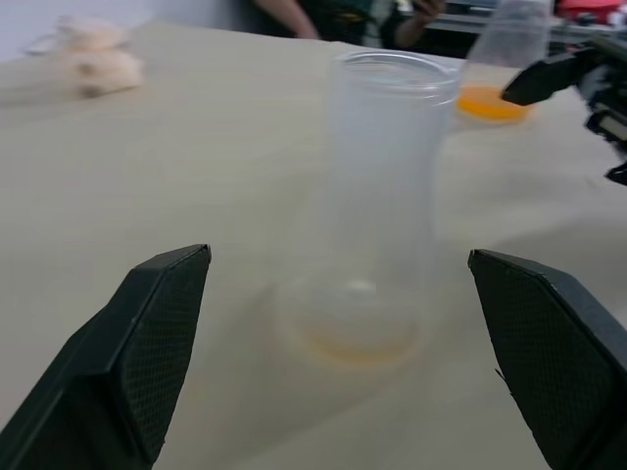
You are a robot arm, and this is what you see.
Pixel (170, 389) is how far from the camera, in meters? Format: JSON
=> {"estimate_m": 0.07}
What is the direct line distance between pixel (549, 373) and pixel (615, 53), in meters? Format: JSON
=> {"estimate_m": 0.25}
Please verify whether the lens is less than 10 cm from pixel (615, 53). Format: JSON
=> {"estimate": false}
